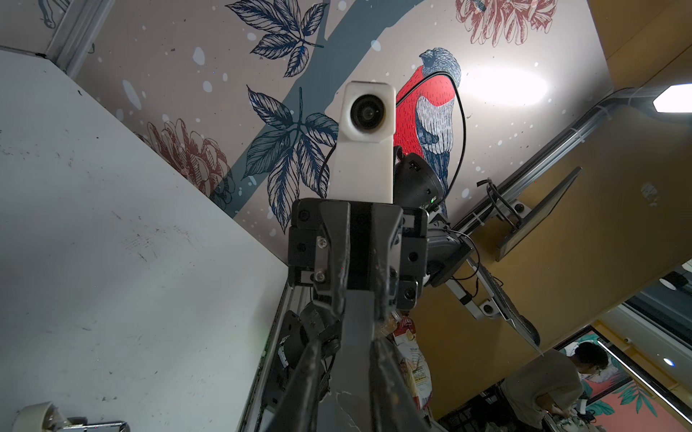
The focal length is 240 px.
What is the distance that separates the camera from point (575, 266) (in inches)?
33.60

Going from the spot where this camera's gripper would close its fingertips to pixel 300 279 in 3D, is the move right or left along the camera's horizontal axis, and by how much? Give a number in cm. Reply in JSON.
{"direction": "left", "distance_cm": 3.2}

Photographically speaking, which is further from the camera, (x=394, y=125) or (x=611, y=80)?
(x=611, y=80)

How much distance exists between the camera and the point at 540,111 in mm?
626

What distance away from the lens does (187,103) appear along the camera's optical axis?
60.8 cm

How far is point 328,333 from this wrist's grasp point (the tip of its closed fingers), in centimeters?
34.8

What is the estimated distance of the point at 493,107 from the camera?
2.017 ft

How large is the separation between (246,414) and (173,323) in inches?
6.69

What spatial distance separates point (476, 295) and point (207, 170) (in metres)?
0.862

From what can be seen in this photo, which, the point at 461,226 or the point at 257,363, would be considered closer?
the point at 257,363

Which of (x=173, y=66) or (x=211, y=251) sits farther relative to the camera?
(x=173, y=66)

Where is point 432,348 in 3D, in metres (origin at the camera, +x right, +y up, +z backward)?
(0.364, -0.536, -1.010)

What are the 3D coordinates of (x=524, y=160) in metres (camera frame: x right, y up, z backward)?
(0.503, 0.130, -0.679)

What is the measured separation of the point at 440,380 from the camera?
1075 mm

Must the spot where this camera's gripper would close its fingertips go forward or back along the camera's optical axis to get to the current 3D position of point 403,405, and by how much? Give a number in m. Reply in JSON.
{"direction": "back", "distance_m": 0.031}

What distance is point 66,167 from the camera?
40.3cm

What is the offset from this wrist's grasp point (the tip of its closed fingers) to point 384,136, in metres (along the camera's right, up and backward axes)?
(0.026, 0.095, -0.063)

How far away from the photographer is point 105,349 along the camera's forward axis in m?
0.293

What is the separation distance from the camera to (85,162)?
0.436m

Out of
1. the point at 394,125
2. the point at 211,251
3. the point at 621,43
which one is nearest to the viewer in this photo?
the point at 394,125

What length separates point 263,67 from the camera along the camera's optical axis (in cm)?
57.4

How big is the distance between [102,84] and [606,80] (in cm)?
125.4

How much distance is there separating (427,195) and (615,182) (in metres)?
0.883

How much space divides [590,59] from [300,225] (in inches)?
32.53

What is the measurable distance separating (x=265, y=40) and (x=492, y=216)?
2.381 ft

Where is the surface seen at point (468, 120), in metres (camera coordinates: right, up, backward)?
(0.317, 0.216, -0.623)

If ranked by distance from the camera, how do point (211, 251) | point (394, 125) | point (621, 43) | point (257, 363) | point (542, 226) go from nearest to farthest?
point (394, 125) → point (257, 363) → point (211, 251) → point (621, 43) → point (542, 226)
